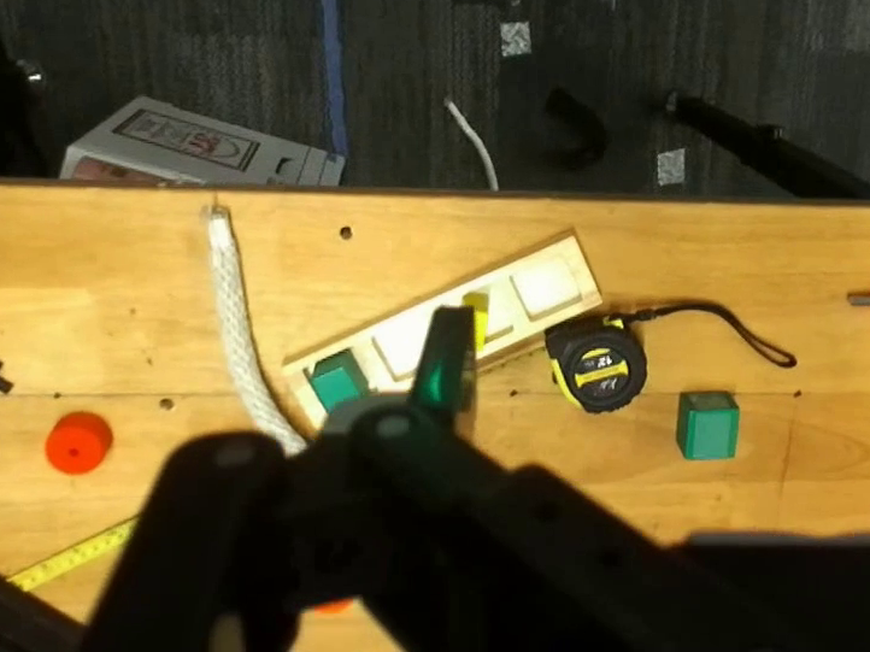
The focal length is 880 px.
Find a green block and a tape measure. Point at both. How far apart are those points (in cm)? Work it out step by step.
Green block: pixel (709, 409), depth: about 63.0 cm
Tape measure: pixel (98, 539), depth: about 62.9 cm
Offset in the image plane: about 44.4 cm
Depth offset = 63.0 - 62.9 = 0.1 cm
Straight-line distance = sqrt(offset in the image plane^2 + depth offset^2) = sqrt(44.4^2 + 0.1^2) = 44.4 cm
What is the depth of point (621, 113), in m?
1.52
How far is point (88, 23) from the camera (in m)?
1.36
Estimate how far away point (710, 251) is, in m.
0.62
